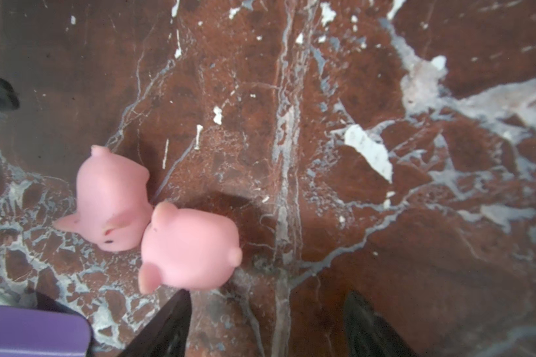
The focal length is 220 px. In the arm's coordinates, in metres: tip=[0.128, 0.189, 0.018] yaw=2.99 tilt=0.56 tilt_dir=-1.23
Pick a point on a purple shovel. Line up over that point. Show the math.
Purple shovel: at (10, 337)
Where the gripper would land: (269, 286)
Gap right in the image ≈ -0.146 m
Gap up in the image ≈ -0.036 m
Image right, in the arm's axes = (cos(yaw), sin(yaw)) = (cos(2.99), sin(2.99)) = (-0.989, 0.151)
Image up, in the arm's axes = (-sin(yaw), cos(yaw)) = (-0.151, -0.989)
Move = gap right · image right + gap up · image up = -0.146 · (-0.989, 0.151) + (-0.036) · (-0.151, -0.989) = (0.150, 0.014) m
New position = tip + move = (0.128, 0.189) + (0.150, 0.014) = (0.278, 0.203) m
Length of the move = √(0.150² + 0.014²) = 0.151 m
Lined up before moving (within 0.02 m)? 0.151 ≥ 0.02, so no
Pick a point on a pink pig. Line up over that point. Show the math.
Pink pig: at (110, 219)
Where the gripper would land: (269, 286)
Gap right in the image ≈ -0.068 m
Gap up in the image ≈ 0.031 m
Image right, in the arm's axes = (cos(yaw), sin(yaw)) = (cos(2.99), sin(2.99)) = (-0.989, 0.151)
Image up, in the arm's axes = (-sin(yaw), cos(yaw)) = (-0.151, -0.989)
Move = gap right · image right + gap up · image up = -0.068 · (-0.989, 0.151) + 0.031 · (-0.151, -0.989) = (0.063, -0.041) m
New position = tip + move = (0.128, 0.189) + (0.063, -0.041) = (0.191, 0.148) m
Length of the move = √(0.063² + (-0.041)²) = 0.075 m
Lined up before moving (within 0.02 m)? 0.075 ≥ 0.02, so no
